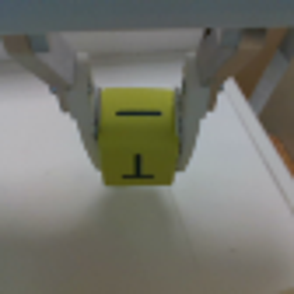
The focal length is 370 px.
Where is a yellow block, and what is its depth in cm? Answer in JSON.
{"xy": [138, 141], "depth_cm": 17.0}
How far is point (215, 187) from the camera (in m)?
0.240
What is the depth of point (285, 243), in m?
0.221
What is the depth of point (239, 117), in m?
0.283
